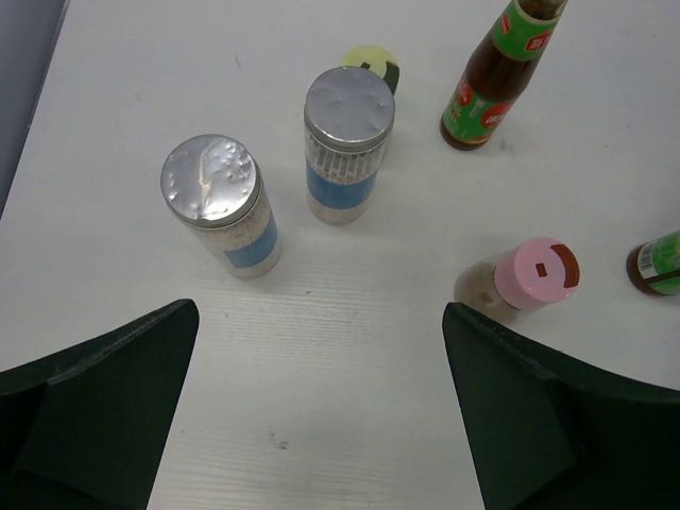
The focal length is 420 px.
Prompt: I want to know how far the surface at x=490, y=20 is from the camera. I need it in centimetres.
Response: 46.5

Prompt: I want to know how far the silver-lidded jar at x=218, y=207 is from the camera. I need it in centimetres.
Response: 23.5

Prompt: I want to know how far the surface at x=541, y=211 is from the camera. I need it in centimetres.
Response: 40.6

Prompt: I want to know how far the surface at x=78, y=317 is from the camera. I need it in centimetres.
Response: 36.2

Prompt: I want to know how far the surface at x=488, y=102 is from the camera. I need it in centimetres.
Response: 34.5

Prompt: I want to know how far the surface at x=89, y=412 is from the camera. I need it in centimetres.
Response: 8.4

